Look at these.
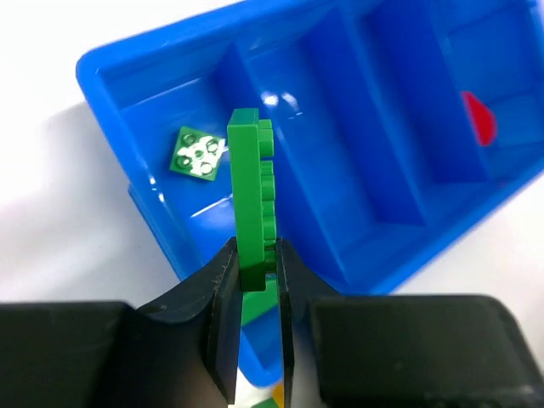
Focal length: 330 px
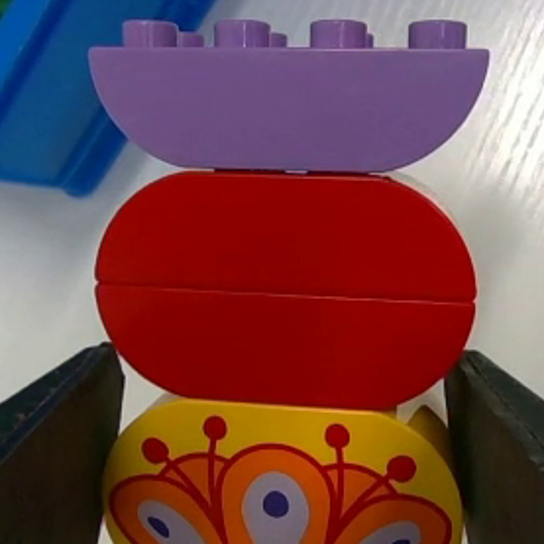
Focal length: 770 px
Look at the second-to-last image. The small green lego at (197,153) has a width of 3.3 centimeters.
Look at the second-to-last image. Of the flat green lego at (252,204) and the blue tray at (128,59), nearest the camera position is the flat green lego.
